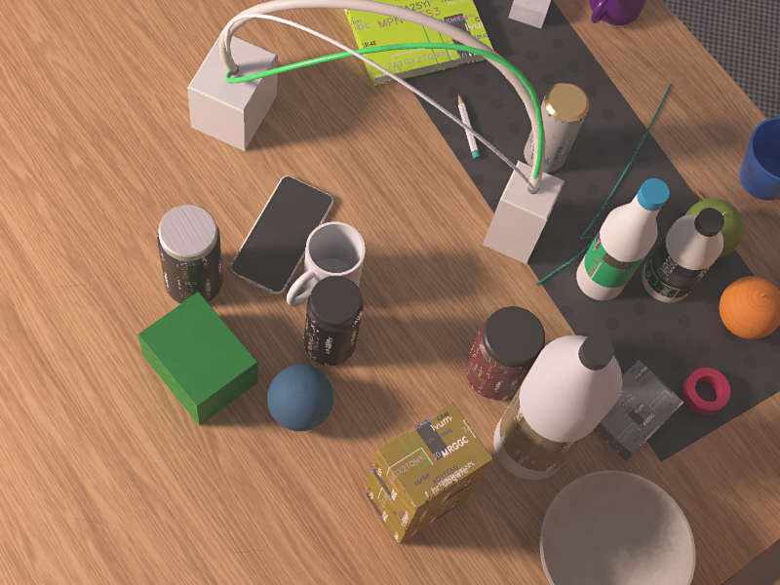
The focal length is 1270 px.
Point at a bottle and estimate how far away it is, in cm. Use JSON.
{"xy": [622, 243], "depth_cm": 140.1}
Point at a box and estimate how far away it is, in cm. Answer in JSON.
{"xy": [426, 472], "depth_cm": 125.5}
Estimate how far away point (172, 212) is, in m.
1.369
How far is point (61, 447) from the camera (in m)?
1.402
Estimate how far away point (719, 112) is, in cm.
165.6
